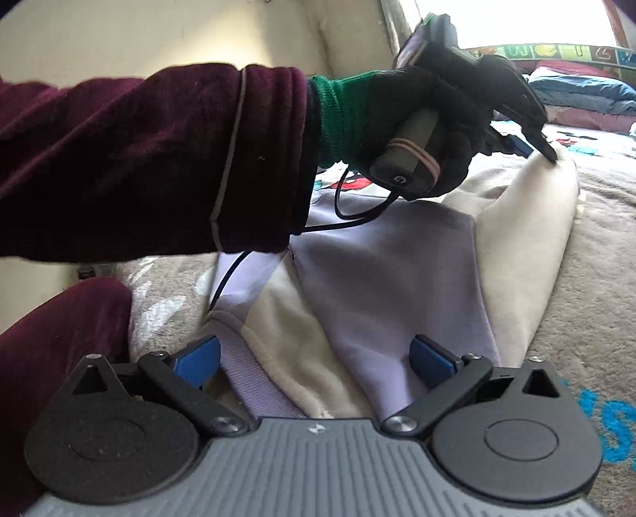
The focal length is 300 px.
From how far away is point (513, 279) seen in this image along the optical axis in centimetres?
13.7

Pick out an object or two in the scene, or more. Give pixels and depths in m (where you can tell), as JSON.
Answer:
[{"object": "lilac ribbed cuff", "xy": [254, 381], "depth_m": 0.147}, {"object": "black cable", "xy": [353, 218]}]

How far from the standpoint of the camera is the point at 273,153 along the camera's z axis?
0.503 feet

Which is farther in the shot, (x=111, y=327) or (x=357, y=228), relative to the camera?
(x=111, y=327)

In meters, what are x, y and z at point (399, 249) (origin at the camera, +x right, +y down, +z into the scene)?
(0.054, -0.013, 0.185)

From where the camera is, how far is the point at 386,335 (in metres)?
0.145

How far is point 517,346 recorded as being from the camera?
0.112 meters

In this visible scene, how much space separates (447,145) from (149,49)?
82.73 inches

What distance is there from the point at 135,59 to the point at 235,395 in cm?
211.7

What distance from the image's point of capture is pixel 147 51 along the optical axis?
129.6 centimetres

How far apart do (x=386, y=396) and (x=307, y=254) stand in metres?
0.134

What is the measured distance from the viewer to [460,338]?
0.126 metres

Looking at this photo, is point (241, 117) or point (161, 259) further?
point (161, 259)

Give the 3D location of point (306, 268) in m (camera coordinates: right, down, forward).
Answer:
(-0.006, 0.000, 0.214)

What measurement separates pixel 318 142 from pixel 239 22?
7.540ft

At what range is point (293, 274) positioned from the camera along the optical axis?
0.225 m

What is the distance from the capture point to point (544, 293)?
0.429 feet

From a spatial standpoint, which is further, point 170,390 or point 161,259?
point 161,259
